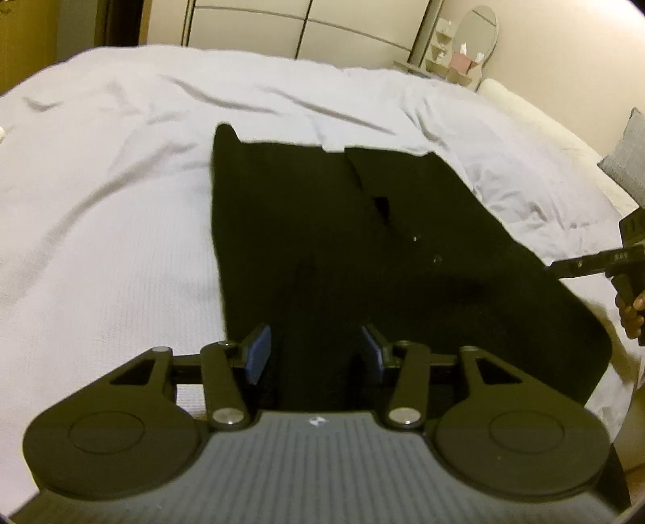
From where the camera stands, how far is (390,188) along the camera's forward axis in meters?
0.37

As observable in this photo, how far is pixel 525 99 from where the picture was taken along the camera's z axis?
3.878 ft

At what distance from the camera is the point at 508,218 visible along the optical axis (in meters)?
0.49

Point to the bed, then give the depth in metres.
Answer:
(113, 201), 0.229 metres

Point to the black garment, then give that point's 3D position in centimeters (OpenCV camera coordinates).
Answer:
(363, 258), at (3.6, 0.1, 24.1)

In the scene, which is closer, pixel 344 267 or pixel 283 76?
pixel 344 267

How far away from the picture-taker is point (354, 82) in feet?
3.00

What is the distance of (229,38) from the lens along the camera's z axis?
153.9 cm

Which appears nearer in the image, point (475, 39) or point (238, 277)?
point (238, 277)

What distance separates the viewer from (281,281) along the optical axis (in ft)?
0.67

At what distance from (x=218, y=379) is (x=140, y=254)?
165mm

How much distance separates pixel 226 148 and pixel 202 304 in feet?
0.72

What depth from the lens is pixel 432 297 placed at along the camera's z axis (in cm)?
21.9

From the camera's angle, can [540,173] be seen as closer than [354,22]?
Yes

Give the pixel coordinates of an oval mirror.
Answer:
(477, 30)

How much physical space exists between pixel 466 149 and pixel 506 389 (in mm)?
685

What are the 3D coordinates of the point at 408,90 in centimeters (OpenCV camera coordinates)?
(30.3, -56.2, 86.3)

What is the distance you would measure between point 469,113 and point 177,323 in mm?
880

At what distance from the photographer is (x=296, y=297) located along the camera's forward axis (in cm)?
19.7

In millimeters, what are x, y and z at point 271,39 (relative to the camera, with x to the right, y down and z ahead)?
(-320, -1477, 1619)
